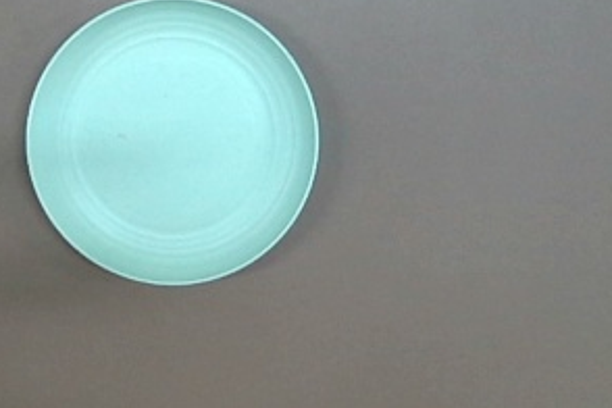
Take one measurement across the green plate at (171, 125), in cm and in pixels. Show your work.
Real size: about 22.4 cm
Opposite edges: (28, 140), (317, 140)
Size in the image = 317 - 28 = 289 px
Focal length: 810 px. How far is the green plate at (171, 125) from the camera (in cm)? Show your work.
Distance = focal length * real size / size in the image = 810 * 22.4 / 289 = 62.8 cm
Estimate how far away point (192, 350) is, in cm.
67.5
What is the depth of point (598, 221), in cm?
66.5
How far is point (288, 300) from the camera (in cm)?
67.0
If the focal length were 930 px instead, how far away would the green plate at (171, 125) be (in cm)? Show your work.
Distance = focal length * real size / size in the image = 930 * 22.4 / 289 = 72.1 cm
